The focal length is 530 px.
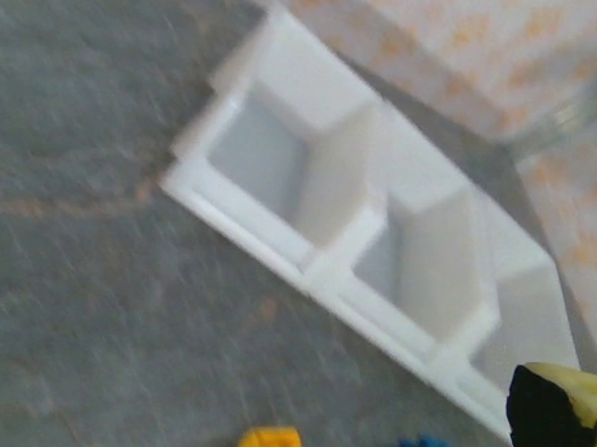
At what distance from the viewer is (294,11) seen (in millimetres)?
602

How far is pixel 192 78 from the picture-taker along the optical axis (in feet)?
1.350

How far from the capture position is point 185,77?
407 millimetres

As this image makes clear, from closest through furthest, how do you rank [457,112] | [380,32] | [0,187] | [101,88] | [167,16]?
[0,187] → [101,88] → [167,16] → [380,32] → [457,112]

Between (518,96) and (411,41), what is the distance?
23.4 centimetres

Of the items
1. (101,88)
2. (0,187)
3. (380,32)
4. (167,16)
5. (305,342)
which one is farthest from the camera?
(380,32)

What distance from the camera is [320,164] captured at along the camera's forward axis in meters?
0.441

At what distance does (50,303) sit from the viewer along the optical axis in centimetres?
25.3

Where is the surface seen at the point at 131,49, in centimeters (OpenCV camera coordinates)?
(-12.4, -13.0, 37.7)

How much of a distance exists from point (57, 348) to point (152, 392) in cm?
5.5

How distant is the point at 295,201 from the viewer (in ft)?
1.402

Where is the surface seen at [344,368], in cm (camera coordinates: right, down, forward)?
(3.1, 10.1, 38.3)

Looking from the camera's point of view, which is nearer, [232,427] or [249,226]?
[232,427]

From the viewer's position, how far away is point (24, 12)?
0.321 m

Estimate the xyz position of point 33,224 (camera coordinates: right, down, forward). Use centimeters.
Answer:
(-13.9, 0.1, 26.4)

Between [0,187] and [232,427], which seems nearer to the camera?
[0,187]

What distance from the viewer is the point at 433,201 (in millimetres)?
501

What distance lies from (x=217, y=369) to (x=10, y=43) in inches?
9.23

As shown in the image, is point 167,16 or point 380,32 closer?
point 167,16

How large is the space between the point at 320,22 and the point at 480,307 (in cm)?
39.1

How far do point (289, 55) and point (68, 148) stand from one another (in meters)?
0.199

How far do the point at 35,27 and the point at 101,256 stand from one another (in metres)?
0.163

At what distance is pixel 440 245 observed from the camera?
18.27 inches
